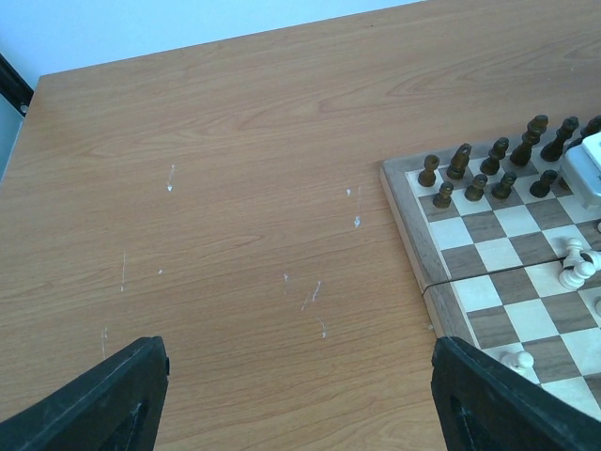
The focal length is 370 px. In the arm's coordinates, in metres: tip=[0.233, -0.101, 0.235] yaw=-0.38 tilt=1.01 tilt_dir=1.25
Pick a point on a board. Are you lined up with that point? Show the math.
Board: at (485, 256)
Where the gripper would land if lowered vertically: (324, 427)
Gap right in the picture ≈ 0.143 m
Gap up in the picture ≈ 0.129 m
Picture right, in the arm's axes = (cos(yaw), sin(yaw)) = (cos(-0.38), sin(-0.38)) = (0.929, -0.371)
Picture up, in the arm's axes = (-sin(yaw), cos(yaw)) = (0.371, 0.929)
Move = gap right × picture right + gap up × picture up = 0.143 × (0.929, -0.371) + 0.129 × (0.371, 0.929) = (0.181, 0.067) m
New position = tip + move = (0.233, -0.101) + (0.181, 0.067) = (0.414, -0.034) m
Distance to move = √(0.181² + 0.067²) = 0.193 m
Lined up (within 0.02 m)? 0.193 ≥ 0.02, so no
